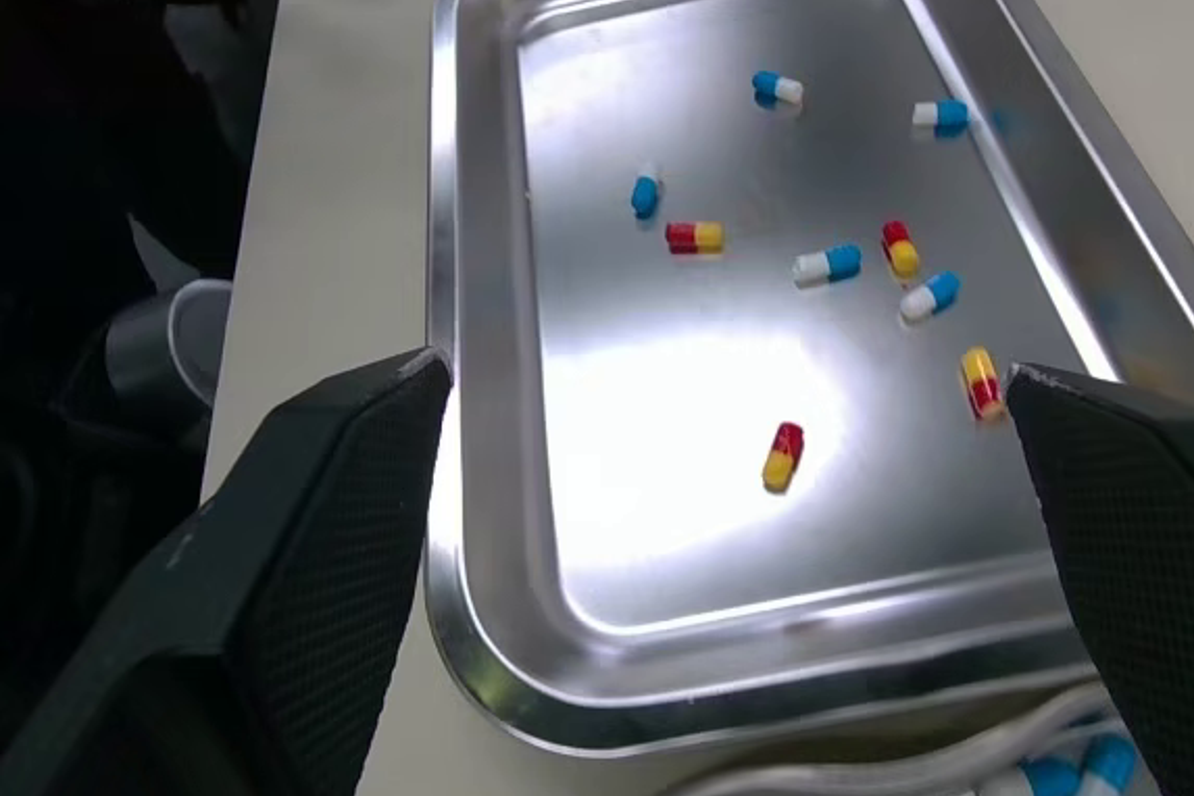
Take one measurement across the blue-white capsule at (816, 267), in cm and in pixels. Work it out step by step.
Real span ≈ 2.1 cm
Endpoints: (792, 274), (858, 258)
Apparent span = √((858 − 792)² + (274 − 258)²) = 68 px
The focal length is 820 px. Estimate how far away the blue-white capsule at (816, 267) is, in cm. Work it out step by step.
Depth = focal length × real span ÷ apparent span = 820 × 2.1 ÷ 68 = 25.3 cm
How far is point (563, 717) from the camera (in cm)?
17.5
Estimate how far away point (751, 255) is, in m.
0.265
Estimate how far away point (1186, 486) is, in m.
0.069
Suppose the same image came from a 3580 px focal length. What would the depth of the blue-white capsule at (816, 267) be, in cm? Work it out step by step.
Depth = focal length × real span ÷ apparent span = 3580 × 2.1 ÷ 68 = 110.6 cm
